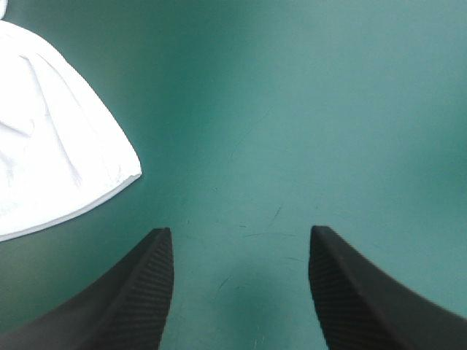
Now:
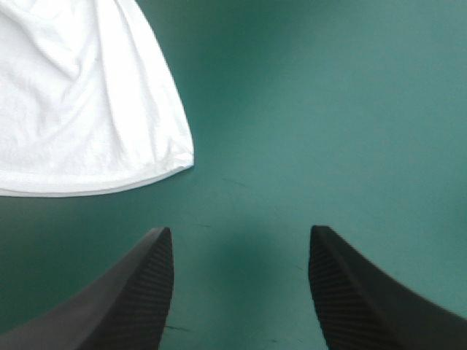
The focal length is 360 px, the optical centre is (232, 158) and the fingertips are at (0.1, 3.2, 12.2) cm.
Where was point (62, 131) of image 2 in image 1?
[28, 177]
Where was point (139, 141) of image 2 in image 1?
[94, 168]
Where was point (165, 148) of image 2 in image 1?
[117, 167]
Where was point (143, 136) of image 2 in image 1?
[96, 163]
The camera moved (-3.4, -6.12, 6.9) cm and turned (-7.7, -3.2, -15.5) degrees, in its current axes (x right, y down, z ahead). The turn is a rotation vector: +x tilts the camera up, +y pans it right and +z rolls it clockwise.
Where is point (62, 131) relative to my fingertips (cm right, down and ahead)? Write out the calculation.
Same point in image 1: (28, 177)
Lens distortion: small
Without the rotation = (28, 177) rotated by (7.7, 3.2, 15.5) degrees = (60, 78)
Shift in y = 78 - 131 = -53 px
Pixels from centre = 78 - 158 = -80 px
Depth = (focal length * move down - pixels from centre * move ahead) / shift = (360 * (-6.12) - (-80) * 6.9) / (-53) = (-2203.2 - (-552)) / (-53) = -1651.2 / (-53) = 31.2 cm
Right of the camera = (x - centre x) * depth / focal length = (62 - 232) * 31.2 / 360 = -14.7 cm
Down from the camera = (y - centre y) * depth / focal length = (131 - 158) * 31.2 / 360 = -2.3 cm
From the fingertips = (right, down, depth) - fingertips = (-14.7, -2.3, 31.2) - (0.1, 3.2, 12.2) = (-14.8, -5.5, 19.0) cm
Would closing now pinch that exact spot? no
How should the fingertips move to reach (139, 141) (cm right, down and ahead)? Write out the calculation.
Same point in image 1: (94, 168)
Lens distortion: small
Without the rotation = (94, 168) rotated by (7.7, 3.2, 15.5) degrees = (124, 86)
Shift in y = 86 - 141 = -55 px
Pixels from centre = 86 - 158 = -72 px
Depth = (focal length * move down - pixels from centre * move ahead) / shift = (360 * (-6.12) - (-72) * 6.9) / (-55) = (-2203.2 - (-496.8)) / (-55) = -1706.4 / (-55) = 31.0 cm
Right of the camera = (x - centre x) * depth / focal length = (139 - 232) * 31.0 / 360 = -8.0 cm
Down from the camera = (y - centre y) * depth / focal length = (141 - 158) * 31.0 / 360 = -1.5 cm
From the fingertips = (right, down, depth) - fingertips = (-8.0, -1.5, 31.0) - (0.1, 3.2, 12.2) = (-8.1, -4.7, 18.8) cm
Would closing now pinch that exact spot? no
